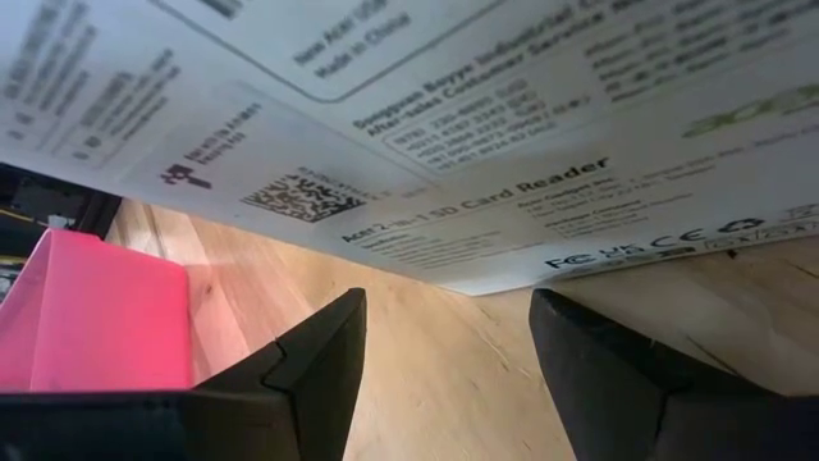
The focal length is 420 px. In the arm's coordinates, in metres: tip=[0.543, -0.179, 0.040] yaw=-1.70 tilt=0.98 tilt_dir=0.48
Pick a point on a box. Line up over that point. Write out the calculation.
Box: pixel (490, 146)
Spot straight below the gripper: (451, 307)
Offset right in the picture ≈ 0.044 m
Offset up in the picture ≈ 0.003 m
Picture right, in the arm's axes = (cos(yaw), sin(yaw)) = (cos(-1.70), sin(-1.70)) = (-0.129, -0.992)
Picture up, in the arm's axes = (-sin(yaw), cos(yaw)) = (0.992, -0.129)
Move = offset right × picture right + offset up × picture up = 0.044 × (-0.129, -0.992) + 0.003 × (0.992, -0.129) = (-0.003, -0.044) m
New position = tip + move = (0.543, -0.179) + (-0.003, -0.044) = (0.540, -0.223) m
Length of the move = √((-0.003)² + (-0.044)²) = 0.044 m
Lined up to begin with (within 0.02 m)? 0.044 ≥ 0.02, so no
